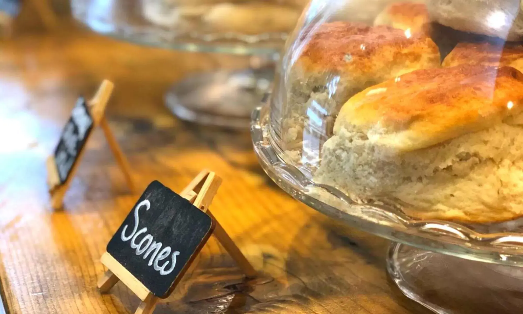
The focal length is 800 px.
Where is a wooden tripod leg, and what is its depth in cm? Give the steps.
Pixel: (117, 153)
Opposite edges: (101, 117), (134, 191)
Size in pixels = √((134 - 101)² + (191 - 117)²) = 81 px
True size ≈ 6.4 cm
Distance = focal length · true size / size in pixels = 800 · 6.4 / 81 = 63.2 cm
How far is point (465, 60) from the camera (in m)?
0.484
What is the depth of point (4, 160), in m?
0.688
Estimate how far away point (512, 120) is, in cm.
45.7
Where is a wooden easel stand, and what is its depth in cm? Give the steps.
Pixel: (111, 140)
Opposite edges: (57, 208), (113, 84)
Size in pixels = √((113 - 57)² + (208 - 84)²) = 136 px
True size ≈ 10.5 cm
Distance = focal length · true size / size in pixels = 800 · 10.5 / 136 = 61.8 cm
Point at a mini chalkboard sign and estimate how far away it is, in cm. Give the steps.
Pixel: (79, 141)
Opposite edges: (51, 205), (111, 83)
Size in pixels = √((111 - 51)² + (205 - 83)²) = 136 px
True size ≈ 10.5 cm
Distance = focal length · true size / size in pixels = 800 · 10.5 / 136 = 61.8 cm
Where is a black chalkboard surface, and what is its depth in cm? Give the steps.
Pixel: (160, 237)
Opposite edges: (139, 280), (181, 196)
Size in pixels = √((181 - 139)² + (280 - 196)²) = 94 px
True size ≈ 5.7 cm
Distance = focal length · true size / size in pixels = 800 · 5.7 / 94 = 48.5 cm
